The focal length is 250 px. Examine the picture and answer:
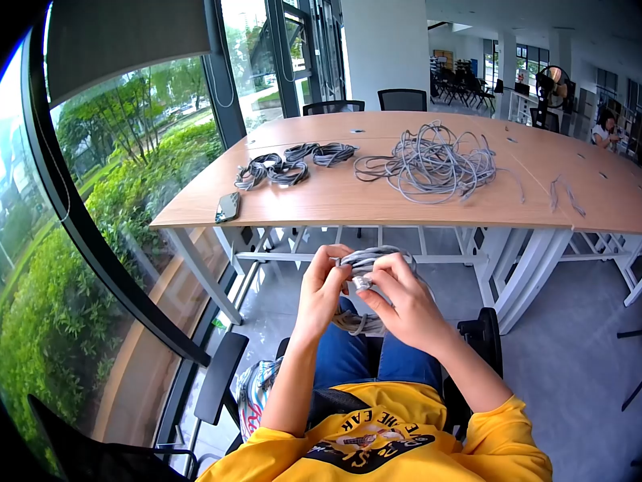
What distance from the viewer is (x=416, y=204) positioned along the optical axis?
0.589 m

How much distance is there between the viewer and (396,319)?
248 mm

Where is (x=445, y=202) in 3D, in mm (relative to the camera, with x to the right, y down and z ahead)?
(320, -100, 577)

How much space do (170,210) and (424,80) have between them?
2309 mm

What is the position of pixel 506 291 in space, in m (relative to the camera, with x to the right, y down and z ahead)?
(0.753, 0.210, 0.789)

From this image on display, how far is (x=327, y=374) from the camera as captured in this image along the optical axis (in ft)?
1.671

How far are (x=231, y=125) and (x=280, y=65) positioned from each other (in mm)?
1262

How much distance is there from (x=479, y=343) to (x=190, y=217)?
86.2 centimetres

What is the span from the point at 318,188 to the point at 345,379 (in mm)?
524

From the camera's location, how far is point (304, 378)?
0.935 ft

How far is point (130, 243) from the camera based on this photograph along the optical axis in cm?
106.8

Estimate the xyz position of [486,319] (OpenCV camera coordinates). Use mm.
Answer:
(382, 185, 463)

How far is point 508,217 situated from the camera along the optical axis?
50.4 centimetres

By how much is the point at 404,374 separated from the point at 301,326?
357 millimetres

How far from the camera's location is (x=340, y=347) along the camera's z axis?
0.571 m

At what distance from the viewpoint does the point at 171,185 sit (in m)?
1.543

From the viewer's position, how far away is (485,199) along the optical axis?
56.9cm
